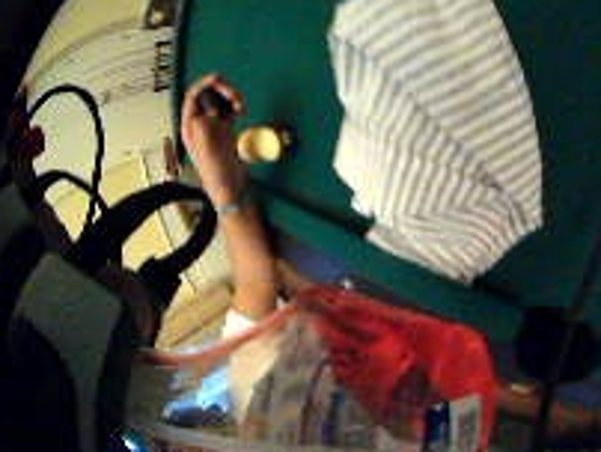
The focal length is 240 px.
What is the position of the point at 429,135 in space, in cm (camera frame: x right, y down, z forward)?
(10.2, -7.6, 17.0)

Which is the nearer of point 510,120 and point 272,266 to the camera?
point 510,120

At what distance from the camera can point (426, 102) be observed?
0.16m

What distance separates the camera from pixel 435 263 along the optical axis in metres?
0.23

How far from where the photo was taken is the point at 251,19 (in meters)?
0.34

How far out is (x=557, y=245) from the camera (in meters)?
0.13

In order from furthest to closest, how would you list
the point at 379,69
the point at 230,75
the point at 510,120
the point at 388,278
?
the point at 230,75 > the point at 388,278 > the point at 379,69 > the point at 510,120

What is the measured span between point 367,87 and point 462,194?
0.424ft

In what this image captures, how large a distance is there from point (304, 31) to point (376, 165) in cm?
22.4

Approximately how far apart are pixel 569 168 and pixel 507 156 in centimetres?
6.4

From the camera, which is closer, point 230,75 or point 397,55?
point 397,55

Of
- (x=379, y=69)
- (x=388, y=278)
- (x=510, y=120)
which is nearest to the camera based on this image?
(x=510, y=120)

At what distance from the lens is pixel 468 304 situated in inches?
8.16

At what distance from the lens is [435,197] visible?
7.58 inches

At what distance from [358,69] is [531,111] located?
0.15 m

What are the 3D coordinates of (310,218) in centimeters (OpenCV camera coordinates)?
(1.5, -1.1, 35.8)

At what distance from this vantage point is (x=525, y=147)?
123 millimetres

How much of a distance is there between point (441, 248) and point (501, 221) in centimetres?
7.0

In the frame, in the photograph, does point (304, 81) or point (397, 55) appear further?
point (304, 81)

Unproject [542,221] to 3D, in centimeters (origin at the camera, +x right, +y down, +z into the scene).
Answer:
(21.2, -0.1, 14.0)

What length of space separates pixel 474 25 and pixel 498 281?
0.832 ft

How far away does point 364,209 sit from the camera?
27.2 cm

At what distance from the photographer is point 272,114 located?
373 millimetres
